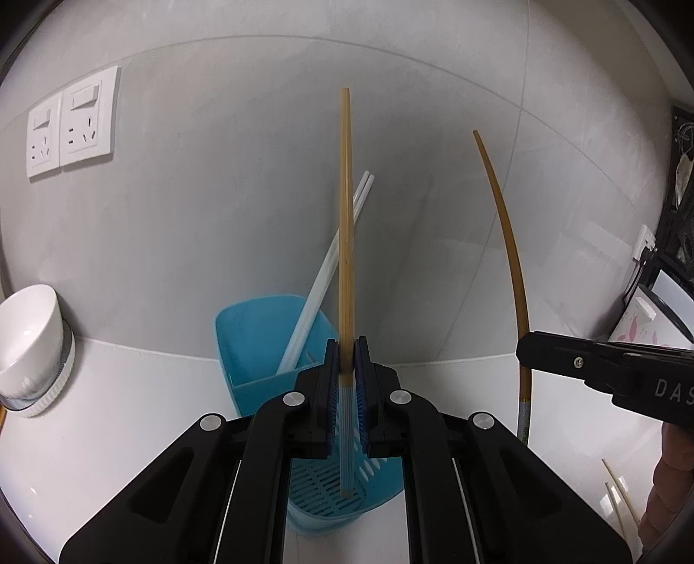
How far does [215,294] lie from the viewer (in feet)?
0.746

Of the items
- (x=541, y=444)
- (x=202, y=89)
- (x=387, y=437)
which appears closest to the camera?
(x=387, y=437)

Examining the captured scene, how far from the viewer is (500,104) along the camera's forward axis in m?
0.163

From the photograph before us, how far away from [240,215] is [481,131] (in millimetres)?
214

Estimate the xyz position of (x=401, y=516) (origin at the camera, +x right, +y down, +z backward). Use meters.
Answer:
(0.042, 0.178, -0.151)

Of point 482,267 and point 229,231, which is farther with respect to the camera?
point 482,267

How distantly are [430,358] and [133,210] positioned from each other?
359mm

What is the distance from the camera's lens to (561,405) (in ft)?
0.857

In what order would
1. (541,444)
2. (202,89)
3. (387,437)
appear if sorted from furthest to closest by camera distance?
1. (541,444)
2. (202,89)
3. (387,437)

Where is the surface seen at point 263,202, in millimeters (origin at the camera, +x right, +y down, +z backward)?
(-64, -68, -191)

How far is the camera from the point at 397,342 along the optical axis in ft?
0.953

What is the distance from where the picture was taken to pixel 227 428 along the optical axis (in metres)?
0.065

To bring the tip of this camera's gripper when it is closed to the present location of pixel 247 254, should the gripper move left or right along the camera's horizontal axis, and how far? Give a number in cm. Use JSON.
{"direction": "left", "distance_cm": 8.4}

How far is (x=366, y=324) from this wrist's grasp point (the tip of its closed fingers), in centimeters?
14.0

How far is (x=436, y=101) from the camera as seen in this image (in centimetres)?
16.3

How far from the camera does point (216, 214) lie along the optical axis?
18.9cm

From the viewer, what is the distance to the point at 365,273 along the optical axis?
9.35 inches

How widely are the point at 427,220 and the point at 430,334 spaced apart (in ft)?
0.446

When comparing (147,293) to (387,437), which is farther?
(147,293)

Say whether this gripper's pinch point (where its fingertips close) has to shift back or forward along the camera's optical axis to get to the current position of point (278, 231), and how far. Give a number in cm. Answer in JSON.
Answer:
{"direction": "forward", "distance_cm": 7.5}

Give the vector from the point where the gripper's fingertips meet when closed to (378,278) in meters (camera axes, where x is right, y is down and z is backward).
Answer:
(0.028, -0.046, -0.112)

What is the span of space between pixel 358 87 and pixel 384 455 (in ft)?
0.698

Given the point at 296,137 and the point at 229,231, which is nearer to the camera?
the point at 296,137

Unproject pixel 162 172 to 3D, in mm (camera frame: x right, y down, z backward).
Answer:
(-148, -95, -160)

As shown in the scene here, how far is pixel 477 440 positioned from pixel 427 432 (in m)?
0.014

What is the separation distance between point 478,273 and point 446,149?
13.2 cm

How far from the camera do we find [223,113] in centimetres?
14.8
